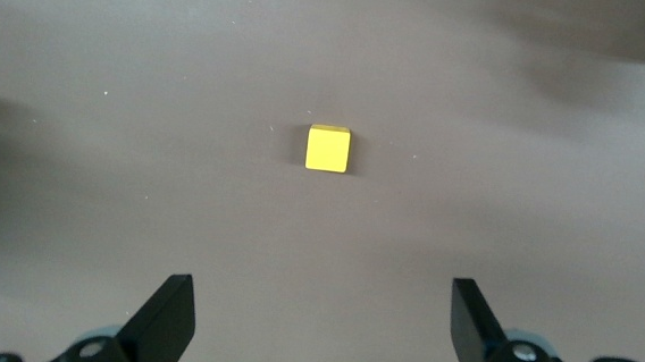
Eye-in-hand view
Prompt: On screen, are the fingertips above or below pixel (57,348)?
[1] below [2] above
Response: [2] above

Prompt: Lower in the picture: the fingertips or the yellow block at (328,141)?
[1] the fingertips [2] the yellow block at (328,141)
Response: [1] the fingertips

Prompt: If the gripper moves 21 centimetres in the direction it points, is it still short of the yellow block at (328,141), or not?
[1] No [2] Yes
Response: [2] Yes

